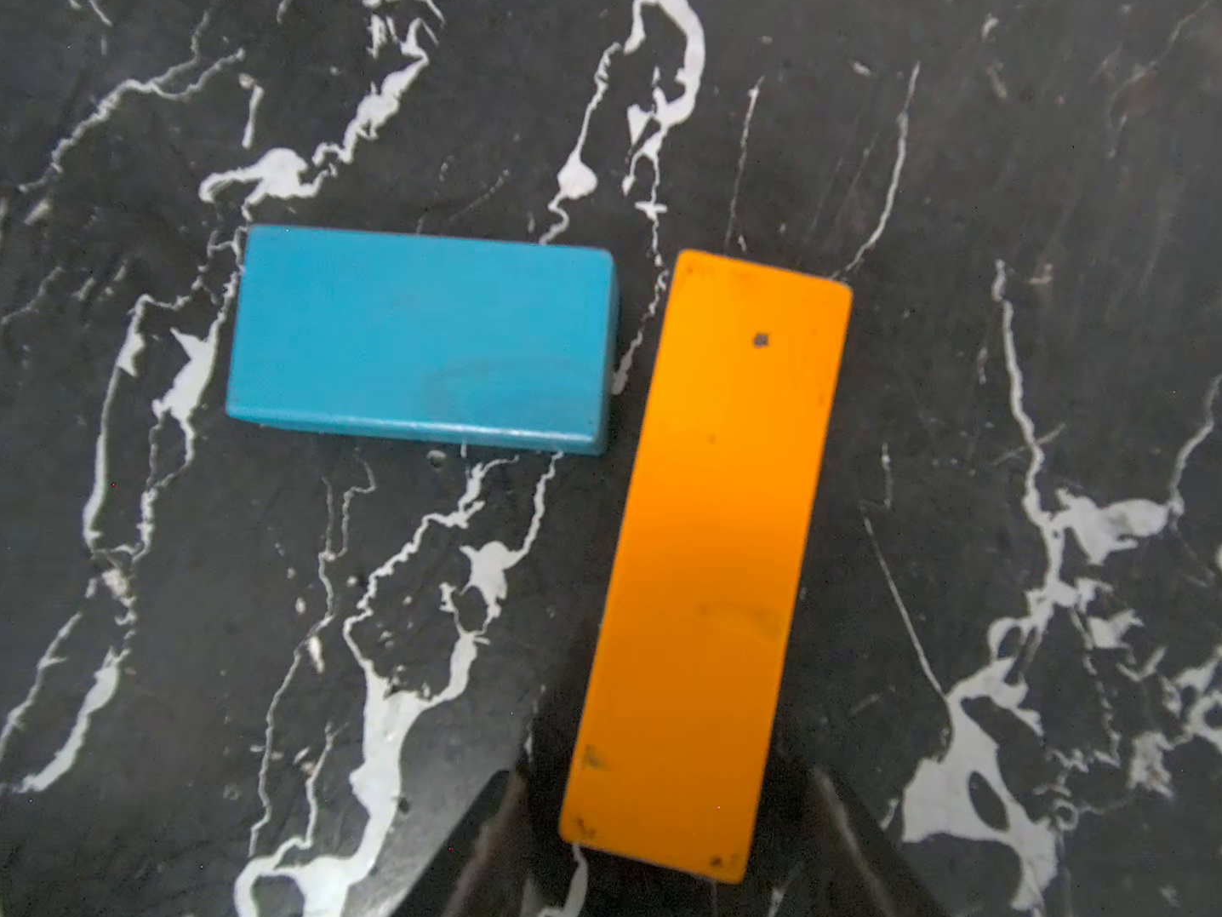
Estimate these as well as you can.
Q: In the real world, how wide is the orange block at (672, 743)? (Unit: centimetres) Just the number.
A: 2.7
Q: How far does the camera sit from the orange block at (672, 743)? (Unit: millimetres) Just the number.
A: 83
